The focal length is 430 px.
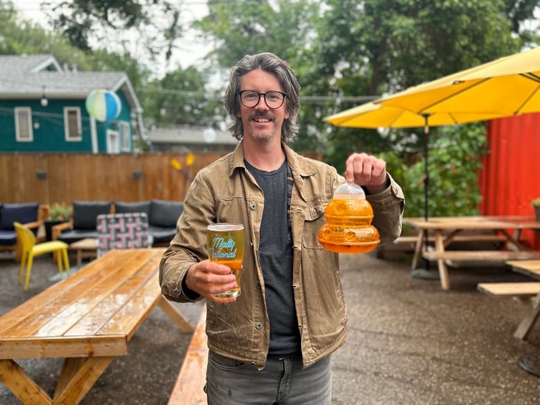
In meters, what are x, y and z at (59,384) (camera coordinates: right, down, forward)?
(-1.31, 1.13, 2.70)

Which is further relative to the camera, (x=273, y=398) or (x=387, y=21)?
(x=387, y=21)

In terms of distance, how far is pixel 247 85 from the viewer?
132 cm

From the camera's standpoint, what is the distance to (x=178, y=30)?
80.0ft

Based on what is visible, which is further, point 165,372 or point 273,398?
point 165,372

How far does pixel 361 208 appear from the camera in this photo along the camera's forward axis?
1.24 m

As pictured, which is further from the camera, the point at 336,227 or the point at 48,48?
the point at 48,48

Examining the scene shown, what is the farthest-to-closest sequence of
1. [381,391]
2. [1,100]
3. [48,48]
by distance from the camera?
[48,48] → [1,100] → [381,391]

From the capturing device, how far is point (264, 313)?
4.19 feet

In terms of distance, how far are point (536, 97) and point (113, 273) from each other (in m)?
4.35

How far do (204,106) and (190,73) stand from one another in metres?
6.92

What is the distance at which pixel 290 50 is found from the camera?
12.1m

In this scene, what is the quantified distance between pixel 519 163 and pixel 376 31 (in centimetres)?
489

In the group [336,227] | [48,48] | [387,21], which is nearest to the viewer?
[336,227]

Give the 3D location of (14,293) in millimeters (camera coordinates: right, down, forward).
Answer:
(-3280, 1175, 5578)

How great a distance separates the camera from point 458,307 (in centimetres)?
478

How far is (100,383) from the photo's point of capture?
10.8 feet

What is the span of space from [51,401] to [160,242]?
5208mm

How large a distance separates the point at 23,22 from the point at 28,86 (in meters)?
24.0

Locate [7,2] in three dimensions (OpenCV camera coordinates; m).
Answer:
(-16.81, -12.80, 27.75)

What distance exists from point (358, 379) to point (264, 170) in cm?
244

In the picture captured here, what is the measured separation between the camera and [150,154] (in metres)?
10.7

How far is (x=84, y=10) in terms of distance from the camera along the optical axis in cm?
1586
